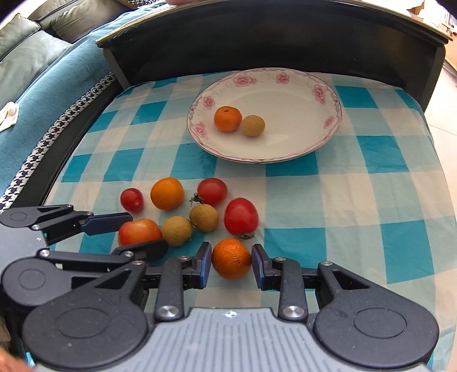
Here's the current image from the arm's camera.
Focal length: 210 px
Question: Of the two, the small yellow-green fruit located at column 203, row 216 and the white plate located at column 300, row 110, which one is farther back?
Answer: the white plate

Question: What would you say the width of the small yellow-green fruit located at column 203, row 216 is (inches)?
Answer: 1.1 in

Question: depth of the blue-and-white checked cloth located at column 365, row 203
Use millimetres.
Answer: 174 mm

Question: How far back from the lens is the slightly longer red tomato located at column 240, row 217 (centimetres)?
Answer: 17.6 cm

